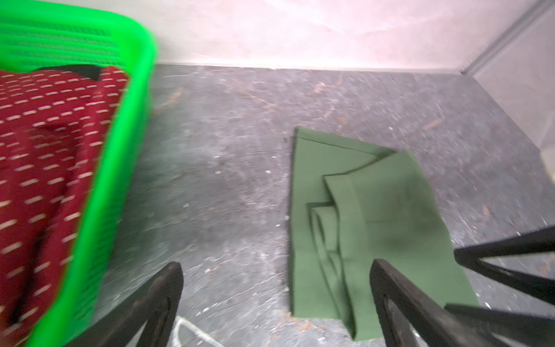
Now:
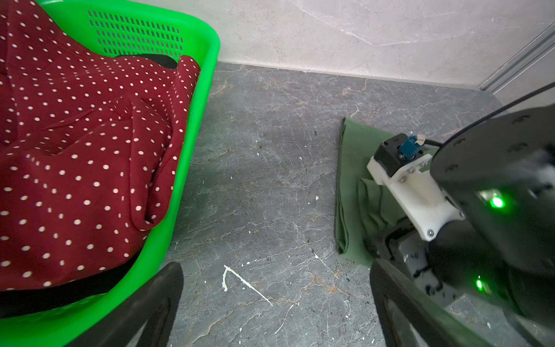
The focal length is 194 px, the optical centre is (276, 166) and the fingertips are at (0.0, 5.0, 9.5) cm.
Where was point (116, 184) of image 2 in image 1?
out of view
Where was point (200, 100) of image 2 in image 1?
[123, 124]
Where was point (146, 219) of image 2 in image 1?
[15, 321]
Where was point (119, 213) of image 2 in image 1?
out of view
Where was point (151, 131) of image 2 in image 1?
[38, 184]
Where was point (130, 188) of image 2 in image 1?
out of view
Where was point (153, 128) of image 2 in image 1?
[42, 178]
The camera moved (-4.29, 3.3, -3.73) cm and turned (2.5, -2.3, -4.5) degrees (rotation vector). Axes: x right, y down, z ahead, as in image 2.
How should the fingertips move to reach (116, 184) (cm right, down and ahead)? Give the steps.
Match in image 1: out of view, so can't triangulate
Depth by eye ≈ 14.4 cm
Right of the camera = (x - centre x) × depth / focal length = (116 - 276) × 14.4 / 194 = -11.9 cm
Down from the camera = (y - centre y) × depth / focal length = (184 - 166) × 14.4 / 194 = 1.3 cm
From the fingertips = (right, down, depth) - fingertips = (-11.9, 1.3, 14.4) - (0.0, 5.0, 9.5) = (-11.9, -3.7, 4.9) cm
Is that point where the fingertips would close? no
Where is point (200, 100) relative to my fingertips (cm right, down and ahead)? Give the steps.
Match in image 1: (123, 124)
Lens distortion: small
Corrected for the turn = (123, 124) rotated by (-2.5, 2.3, 4.5) degrees = (140, 123)
Shift in x = 140 - 200 = -60 px
Pixels from centre = 140 - 276 = -136 px
Depth = (focal length × move right - pixels from centre × move ahead) / shift = (194 × (-4.29) - (-136) × (-3.73)) / (-60) = (-832.26 - 507.28) / (-60) = -1339.54 / (-60) = 22.3 cm
Right of the camera ≈ -8.8 cm
Down from the camera ≈ -7.1 cm
From the fingertips = (right, down, depth) - fingertips = (-8.8, -7.1, 22.3) - (0.0, 5.0, 9.5) = (-8.8, -12.1, 12.8) cm
Is that point where the fingertips would close? no
